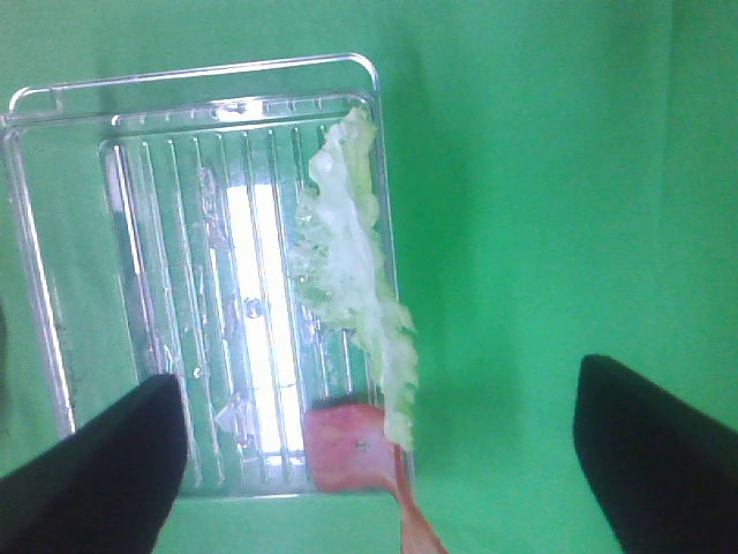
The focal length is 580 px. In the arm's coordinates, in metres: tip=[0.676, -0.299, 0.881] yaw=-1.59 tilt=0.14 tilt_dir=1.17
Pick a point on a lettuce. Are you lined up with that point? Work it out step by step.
Lettuce: pixel (334, 259)
Going straight down, the gripper lands at: (386, 318)
Gap right in the picture ≈ -0.029 m
Gap up in the picture ≈ -0.013 m (measured in the arm's xy plane; from this camera angle, the point appears above the landing spot)
Picture right, in the arm's axes = (cos(yaw), sin(yaw)) = (cos(-1.59), sin(-1.59)) = (-0.019, -1.000)
Picture up, in the arm's axes = (-sin(yaw), cos(yaw)) = (1.000, -0.019)
Move = gap right · picture right + gap up · picture up = -0.029 · (-0.019, -1.000) + (-0.013) · (1.000, -0.019) = (-0.012, 0.029) m
Goal = tip + move = (0.676, -0.299) + (-0.012, 0.029) = (0.664, -0.270) m
Length of the move = √((-0.012)² + 0.029²) = 0.031 m
Lined up (within 0.02 m)? 0.031 ≥ 0.02, so no
